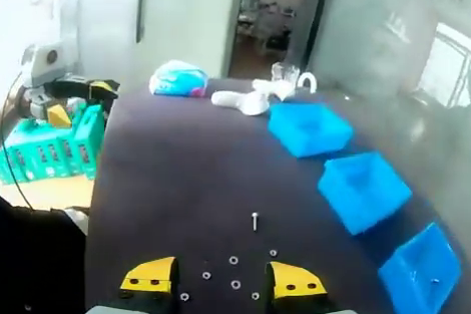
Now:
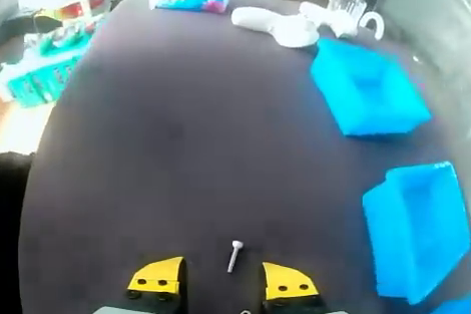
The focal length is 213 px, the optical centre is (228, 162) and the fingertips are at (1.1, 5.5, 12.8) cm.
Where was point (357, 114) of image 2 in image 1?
[302, 142]
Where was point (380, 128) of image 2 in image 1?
[322, 148]
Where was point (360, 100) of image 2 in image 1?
[303, 134]
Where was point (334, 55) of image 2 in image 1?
[281, 112]
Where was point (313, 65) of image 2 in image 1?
[269, 123]
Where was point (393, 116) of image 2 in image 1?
[328, 137]
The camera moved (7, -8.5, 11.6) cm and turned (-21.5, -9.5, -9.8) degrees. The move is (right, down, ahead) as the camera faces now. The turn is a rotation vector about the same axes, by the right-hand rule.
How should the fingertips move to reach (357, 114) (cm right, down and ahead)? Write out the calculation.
Same point in image 1: (302, 142)
Lens distortion: too large to triangulate
Estimated depth ≈ 19.2 cm
Right of the camera ≈ 13.7 cm
Down from the camera ≈ -5.1 cm
Offset = (right, down, depth) − fingertips = (13.7, -5.1, 19.2) − (1.1, 5.5, 12.8) = (12.6, -10.6, 6.4) cm
Would the fingertips close on that exact spot? no
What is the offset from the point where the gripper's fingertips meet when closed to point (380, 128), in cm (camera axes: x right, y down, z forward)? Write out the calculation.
Same point in image 1: (322, 148)
Lens distortion: too large to triangulate
Estimated depth ≈ 21.0 cm
Right of the camera ≈ 18.6 cm
Down from the camera ≈ -4.1 cm
Offset = (right, down, depth) − fingertips = (18.6, -4.1, 21.0) − (1.1, 5.5, 12.8) = (17.5, -9.6, 8.2) cm
Would the fingertips close on that exact spot? no
